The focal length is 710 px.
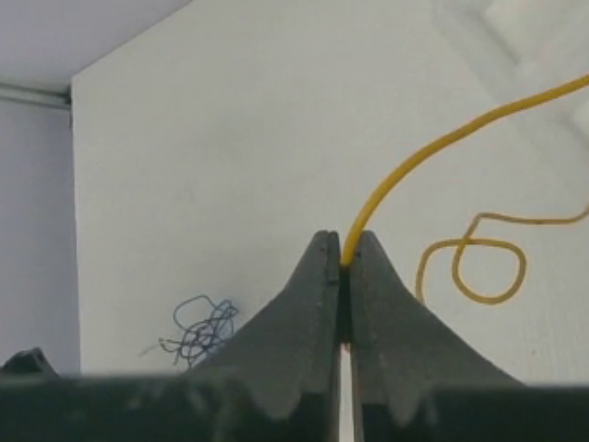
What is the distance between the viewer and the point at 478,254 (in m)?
0.567

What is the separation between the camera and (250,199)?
2.523 ft

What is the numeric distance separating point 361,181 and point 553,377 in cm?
24.0

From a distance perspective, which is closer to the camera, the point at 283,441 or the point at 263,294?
the point at 283,441

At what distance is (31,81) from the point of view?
1.069 m

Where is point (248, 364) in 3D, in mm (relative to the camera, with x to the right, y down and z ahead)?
(-5, 16, 82)

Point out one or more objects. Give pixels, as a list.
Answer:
- yellow cable (573, 86)

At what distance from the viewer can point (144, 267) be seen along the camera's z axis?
908 mm

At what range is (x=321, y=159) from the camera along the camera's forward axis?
2.278ft

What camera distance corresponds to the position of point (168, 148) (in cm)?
88.2

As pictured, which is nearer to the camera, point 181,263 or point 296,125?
point 296,125

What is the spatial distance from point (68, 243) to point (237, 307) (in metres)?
0.432

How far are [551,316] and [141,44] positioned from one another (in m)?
0.645

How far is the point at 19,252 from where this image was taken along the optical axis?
1056 millimetres

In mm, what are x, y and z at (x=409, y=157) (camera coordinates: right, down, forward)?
(102, -56, 619)

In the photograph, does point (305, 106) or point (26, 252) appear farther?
point (26, 252)

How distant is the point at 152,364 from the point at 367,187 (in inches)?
15.40

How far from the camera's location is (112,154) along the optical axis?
97.6cm
